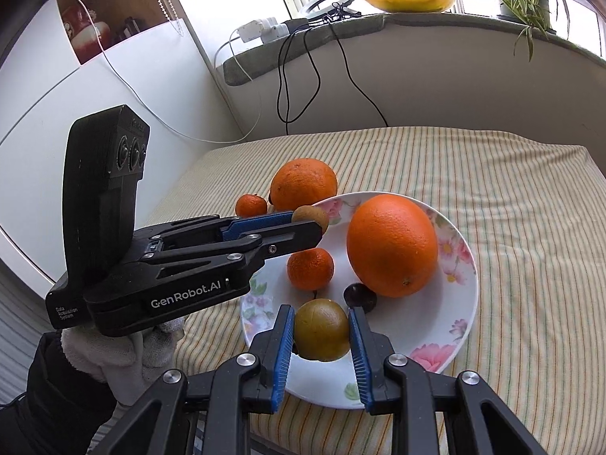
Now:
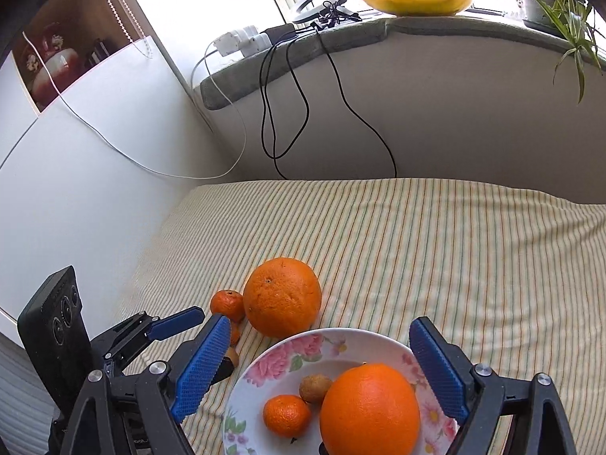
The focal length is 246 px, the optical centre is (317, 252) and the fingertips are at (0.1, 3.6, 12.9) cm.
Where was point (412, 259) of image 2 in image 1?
[408, 169]
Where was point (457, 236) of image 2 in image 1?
[442, 156]
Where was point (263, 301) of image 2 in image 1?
[292, 178]
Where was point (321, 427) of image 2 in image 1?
[347, 246]
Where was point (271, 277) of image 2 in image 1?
[298, 164]
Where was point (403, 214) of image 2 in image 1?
[398, 145]
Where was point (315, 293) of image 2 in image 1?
[333, 178]
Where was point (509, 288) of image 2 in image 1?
[490, 186]
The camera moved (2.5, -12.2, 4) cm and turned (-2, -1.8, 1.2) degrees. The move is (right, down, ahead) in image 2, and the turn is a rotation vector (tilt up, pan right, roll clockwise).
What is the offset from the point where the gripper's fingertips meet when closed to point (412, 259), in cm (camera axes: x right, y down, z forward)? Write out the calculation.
In image 1: (408, 169)
Lens distortion: too large to triangulate
Estimated depth ~ 23.1 cm
Right of the camera ~ 9.4 cm
Down from the camera ~ 0.7 cm
From the fingertips = (right, down, depth) - fingertips = (9.4, 0.7, 23.1) - (0.1, 3.6, 12.9) = (9.3, -2.9, 10.2) cm
Between the fingers? no
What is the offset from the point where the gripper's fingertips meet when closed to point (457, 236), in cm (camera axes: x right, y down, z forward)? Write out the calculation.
In image 1: (442, 156)
Lens distortion: too large to triangulate
Estimated depth ~ 22.4 cm
Right of the camera ~ 14.4 cm
Down from the camera ~ -1.7 cm
From the fingertips = (right, down, depth) - fingertips = (14.4, -1.7, 22.4) - (0.1, 3.6, 12.9) = (14.3, -5.3, 9.5) cm
Between the fingers? no
